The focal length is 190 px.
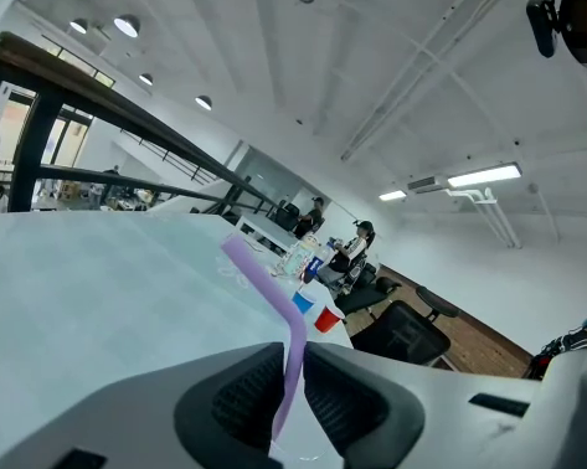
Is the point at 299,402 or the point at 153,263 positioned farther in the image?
the point at 153,263

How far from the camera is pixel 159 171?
529.4cm

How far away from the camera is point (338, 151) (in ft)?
18.918

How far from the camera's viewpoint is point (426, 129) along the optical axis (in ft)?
9.031

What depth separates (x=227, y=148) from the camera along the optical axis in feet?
18.354

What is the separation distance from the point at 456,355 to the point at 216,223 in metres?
3.950

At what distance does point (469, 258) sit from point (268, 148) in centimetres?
609.1

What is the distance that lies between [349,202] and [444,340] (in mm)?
5438

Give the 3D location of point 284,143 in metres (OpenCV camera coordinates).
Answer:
(-0.277, -2.890, 5.681)

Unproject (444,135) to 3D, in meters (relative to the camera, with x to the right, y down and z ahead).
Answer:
(2.573, -1.758, 2.533)

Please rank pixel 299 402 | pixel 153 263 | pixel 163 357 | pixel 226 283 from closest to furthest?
pixel 163 357
pixel 299 402
pixel 153 263
pixel 226 283

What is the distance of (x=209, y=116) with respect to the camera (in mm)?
5324

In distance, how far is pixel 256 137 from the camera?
5.592m

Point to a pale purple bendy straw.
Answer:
[272, 298]

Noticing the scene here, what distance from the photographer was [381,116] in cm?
319.3

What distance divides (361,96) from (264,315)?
424.1cm

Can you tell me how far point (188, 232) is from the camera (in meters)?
0.616
